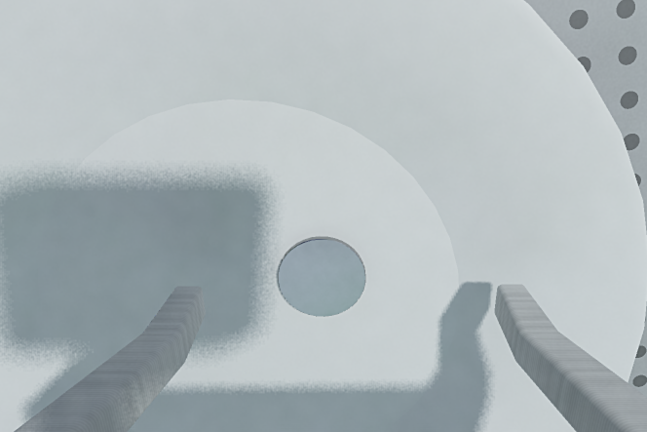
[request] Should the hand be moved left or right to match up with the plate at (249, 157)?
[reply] left
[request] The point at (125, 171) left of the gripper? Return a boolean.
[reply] True
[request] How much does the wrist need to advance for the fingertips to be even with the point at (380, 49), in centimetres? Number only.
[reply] 1.2
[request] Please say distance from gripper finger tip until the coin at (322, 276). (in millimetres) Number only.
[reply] 17
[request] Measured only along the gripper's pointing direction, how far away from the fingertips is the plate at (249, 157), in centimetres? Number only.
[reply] 1.8
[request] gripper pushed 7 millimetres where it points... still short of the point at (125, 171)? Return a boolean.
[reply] True
